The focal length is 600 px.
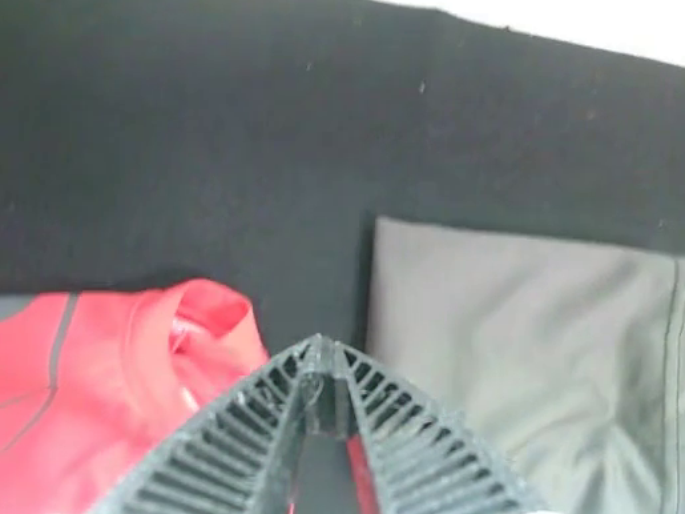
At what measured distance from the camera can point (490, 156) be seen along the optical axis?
351mm

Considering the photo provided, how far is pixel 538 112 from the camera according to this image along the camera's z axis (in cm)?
36.4

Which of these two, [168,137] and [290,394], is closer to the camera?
[290,394]

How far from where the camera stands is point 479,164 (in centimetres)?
34.8

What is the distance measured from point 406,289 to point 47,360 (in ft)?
0.543

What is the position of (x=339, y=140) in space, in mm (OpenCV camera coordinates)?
(-1, -66, 342)

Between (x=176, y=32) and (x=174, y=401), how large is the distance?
0.684 ft

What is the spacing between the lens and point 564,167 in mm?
355

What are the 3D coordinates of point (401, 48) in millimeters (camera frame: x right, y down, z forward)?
(36, -126, 365)

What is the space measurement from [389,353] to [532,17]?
23.3cm

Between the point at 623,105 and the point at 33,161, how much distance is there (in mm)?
342

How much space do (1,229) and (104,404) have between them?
0.109 meters

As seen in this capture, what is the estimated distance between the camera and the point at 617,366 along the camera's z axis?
30.2 cm

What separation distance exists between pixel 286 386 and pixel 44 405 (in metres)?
0.189

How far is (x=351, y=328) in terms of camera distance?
31.0cm

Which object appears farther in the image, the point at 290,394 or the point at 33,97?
the point at 33,97

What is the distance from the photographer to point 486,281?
12.05 inches

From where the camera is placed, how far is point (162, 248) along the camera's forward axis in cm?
31.1

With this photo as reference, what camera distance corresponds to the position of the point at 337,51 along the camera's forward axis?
35.9 cm

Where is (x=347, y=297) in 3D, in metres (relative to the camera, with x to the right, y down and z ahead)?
(0.003, 0.021, 0.315)

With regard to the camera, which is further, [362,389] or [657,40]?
[657,40]
